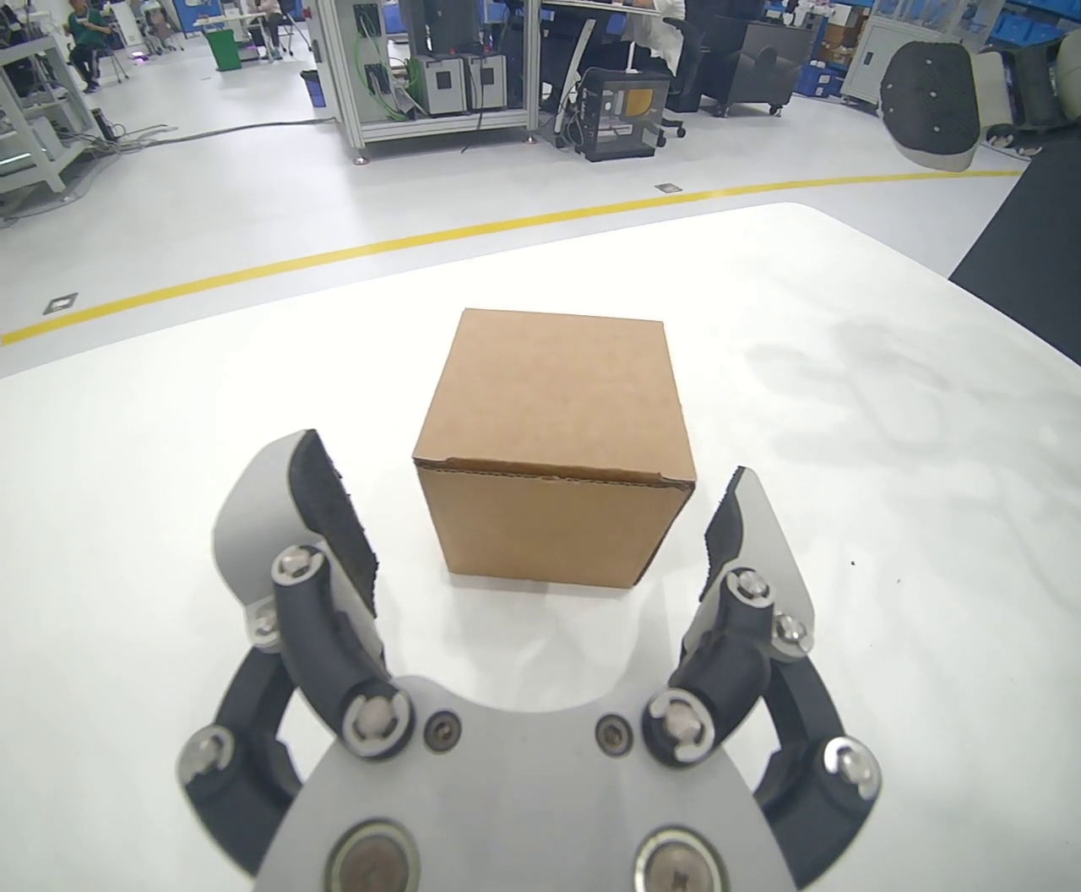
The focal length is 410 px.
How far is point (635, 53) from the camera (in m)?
2.352
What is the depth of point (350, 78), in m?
2.127
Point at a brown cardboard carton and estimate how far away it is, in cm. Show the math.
Pixel: (553, 459)
Opposite edges: (419, 438), (691, 458)
Apparent size = sqrt((691 - 419)^2 + (458 - 438)^2) = 273 px
Physical size ≈ 7.9 cm
Distance = focal length * physical size / apparent size = 410 * 7.9 / 273 = 11.9 cm
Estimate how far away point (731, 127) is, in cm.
316.9
